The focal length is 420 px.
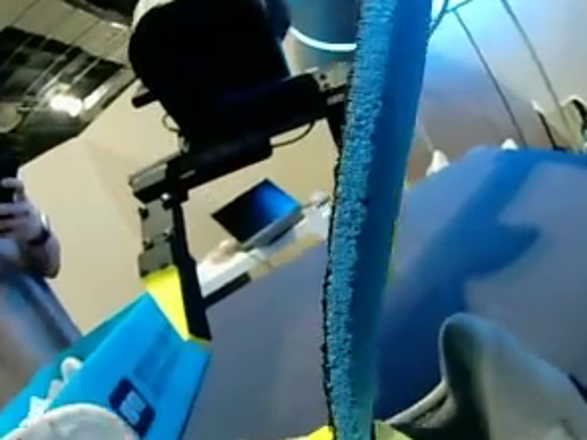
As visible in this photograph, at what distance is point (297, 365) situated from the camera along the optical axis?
1.447 feet

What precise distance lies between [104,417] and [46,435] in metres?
0.025

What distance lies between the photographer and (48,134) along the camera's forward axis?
19.409ft

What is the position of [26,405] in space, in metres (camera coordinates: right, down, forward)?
(-0.449, 0.278, 0.538)

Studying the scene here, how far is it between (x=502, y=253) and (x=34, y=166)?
2.612 metres

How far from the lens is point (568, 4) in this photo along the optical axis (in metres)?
1.676

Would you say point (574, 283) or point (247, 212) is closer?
point (574, 283)

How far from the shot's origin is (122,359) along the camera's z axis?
0.428 meters

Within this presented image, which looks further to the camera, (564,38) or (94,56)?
(94,56)

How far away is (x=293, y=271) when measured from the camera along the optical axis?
2.672ft

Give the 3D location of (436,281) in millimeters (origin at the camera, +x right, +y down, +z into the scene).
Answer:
(153, 65, 429)

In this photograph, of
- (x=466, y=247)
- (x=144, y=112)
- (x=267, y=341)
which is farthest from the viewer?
(x=144, y=112)

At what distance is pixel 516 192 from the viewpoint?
1.708 feet

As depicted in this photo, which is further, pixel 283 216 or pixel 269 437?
pixel 283 216

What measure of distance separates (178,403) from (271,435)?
0.184 m

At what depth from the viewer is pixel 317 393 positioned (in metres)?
0.362

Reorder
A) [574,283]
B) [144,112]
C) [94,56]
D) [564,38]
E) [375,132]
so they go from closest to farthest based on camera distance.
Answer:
1. [375,132]
2. [574,283]
3. [564,38]
4. [144,112]
5. [94,56]

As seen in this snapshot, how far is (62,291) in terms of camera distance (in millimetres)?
2150

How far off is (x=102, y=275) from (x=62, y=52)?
4.428 metres

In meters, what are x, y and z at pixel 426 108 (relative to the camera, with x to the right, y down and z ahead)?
(0.654, -0.574, 2.003)

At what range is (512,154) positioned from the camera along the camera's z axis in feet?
2.295

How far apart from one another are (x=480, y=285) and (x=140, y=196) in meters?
0.306

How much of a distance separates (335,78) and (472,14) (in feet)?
6.646
